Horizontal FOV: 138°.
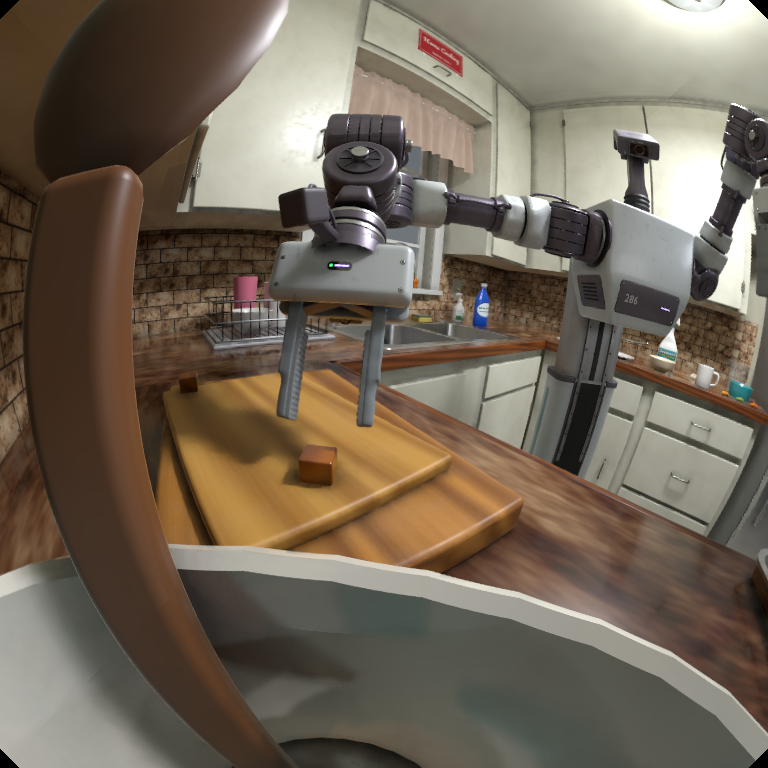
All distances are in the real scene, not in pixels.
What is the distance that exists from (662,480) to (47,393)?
1.688 meters

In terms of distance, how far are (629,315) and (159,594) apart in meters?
0.738

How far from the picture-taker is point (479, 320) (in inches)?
64.39

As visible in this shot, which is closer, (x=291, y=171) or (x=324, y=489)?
(x=324, y=489)

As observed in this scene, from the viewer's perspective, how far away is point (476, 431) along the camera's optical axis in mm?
428

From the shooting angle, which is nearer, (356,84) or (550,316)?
(356,84)

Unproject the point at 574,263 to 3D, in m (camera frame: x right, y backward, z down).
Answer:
(0.446, -0.618, -0.282)

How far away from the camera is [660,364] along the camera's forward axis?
3.310 ft

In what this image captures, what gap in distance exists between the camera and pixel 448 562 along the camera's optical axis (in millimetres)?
193

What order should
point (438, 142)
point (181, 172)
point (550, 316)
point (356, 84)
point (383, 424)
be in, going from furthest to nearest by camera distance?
point (550, 316), point (438, 142), point (356, 84), point (181, 172), point (383, 424)

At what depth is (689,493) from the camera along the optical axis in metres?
0.894

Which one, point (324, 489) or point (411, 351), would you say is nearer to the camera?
point (324, 489)

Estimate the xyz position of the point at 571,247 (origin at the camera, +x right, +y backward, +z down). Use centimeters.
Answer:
(35.5, -49.4, -25.9)

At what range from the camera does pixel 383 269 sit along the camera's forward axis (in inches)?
8.92

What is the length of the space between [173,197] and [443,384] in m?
0.925

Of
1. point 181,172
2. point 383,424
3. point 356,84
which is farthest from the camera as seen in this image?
point 356,84

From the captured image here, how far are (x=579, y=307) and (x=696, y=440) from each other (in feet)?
3.233

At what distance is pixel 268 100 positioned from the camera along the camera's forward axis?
0.646 meters

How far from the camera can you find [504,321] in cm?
217.0

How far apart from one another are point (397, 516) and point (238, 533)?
0.351 ft

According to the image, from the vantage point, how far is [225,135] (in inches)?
24.63

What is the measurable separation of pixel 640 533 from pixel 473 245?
5.209 feet

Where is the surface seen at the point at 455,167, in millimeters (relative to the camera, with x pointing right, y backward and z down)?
(406, -1491, -1228)
